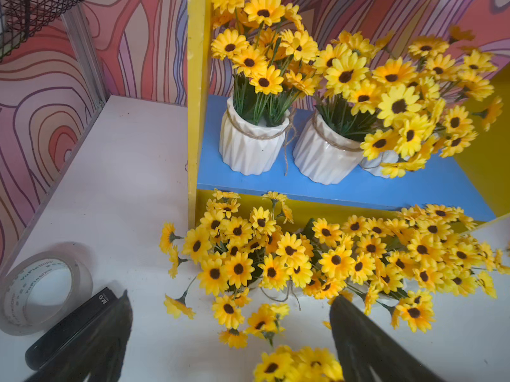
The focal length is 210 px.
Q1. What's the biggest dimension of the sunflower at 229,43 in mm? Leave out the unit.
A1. 38

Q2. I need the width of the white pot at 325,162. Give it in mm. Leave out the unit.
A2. 84

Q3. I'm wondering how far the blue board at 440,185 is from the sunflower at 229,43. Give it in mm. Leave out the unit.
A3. 415

